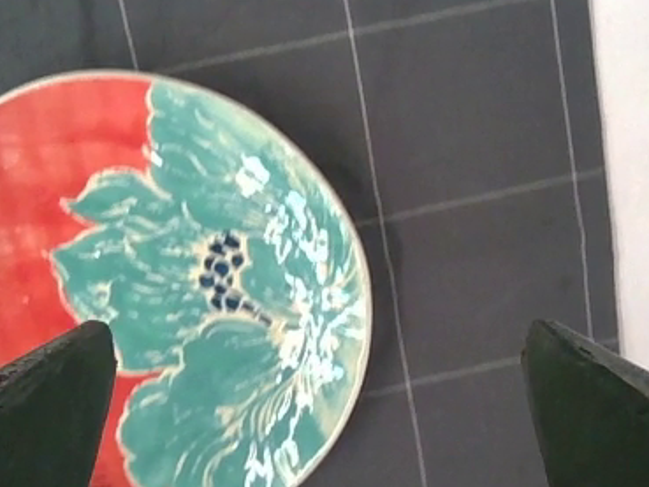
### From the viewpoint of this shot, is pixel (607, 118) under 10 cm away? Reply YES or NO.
NO.

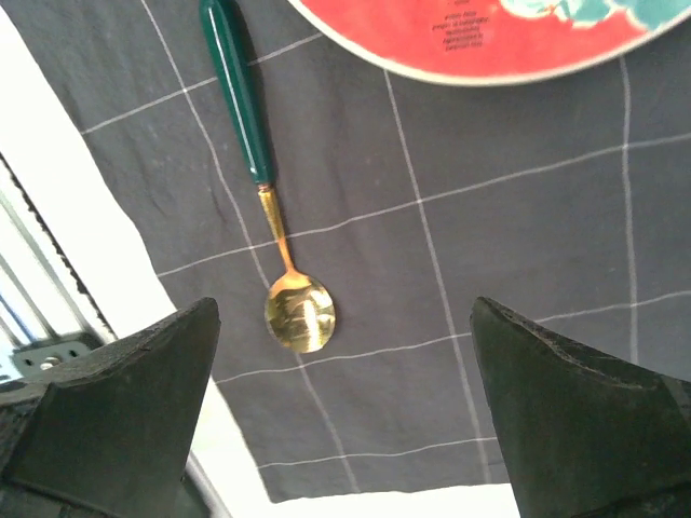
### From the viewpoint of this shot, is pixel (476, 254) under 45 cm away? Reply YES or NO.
YES.

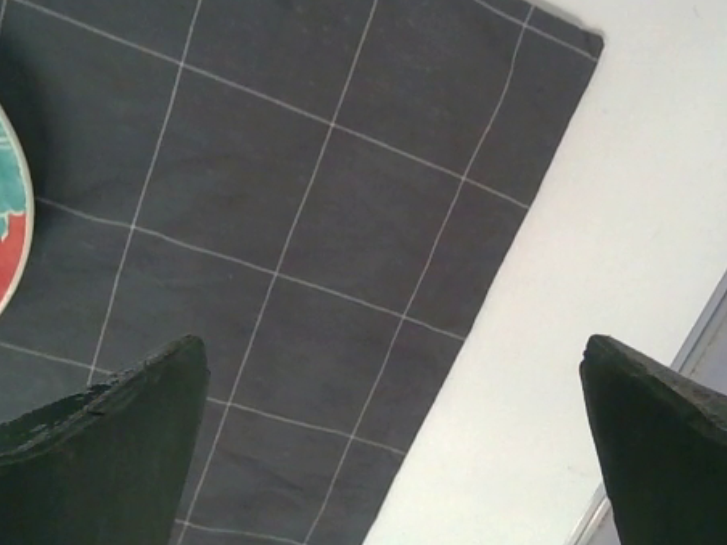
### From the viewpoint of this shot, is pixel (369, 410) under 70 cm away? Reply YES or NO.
YES.

